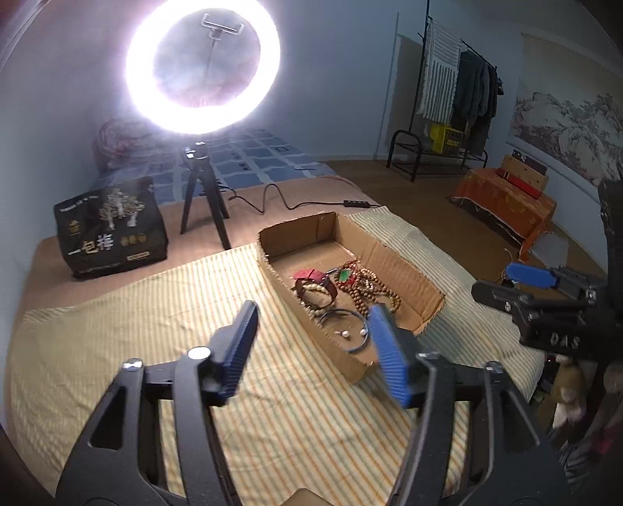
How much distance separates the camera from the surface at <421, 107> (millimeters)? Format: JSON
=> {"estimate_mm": 1558}
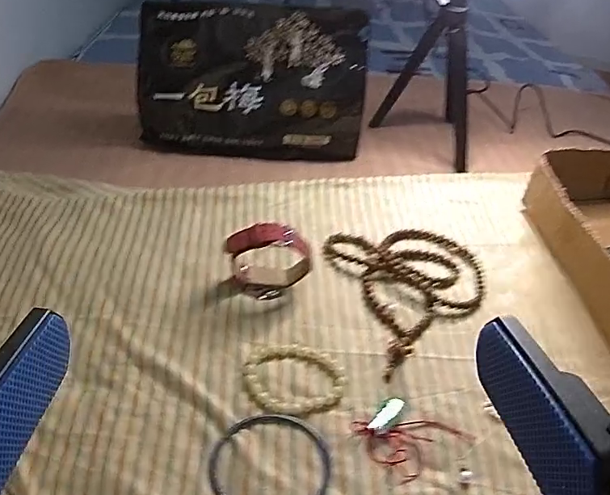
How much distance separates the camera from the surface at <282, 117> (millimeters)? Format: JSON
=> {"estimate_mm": 490}
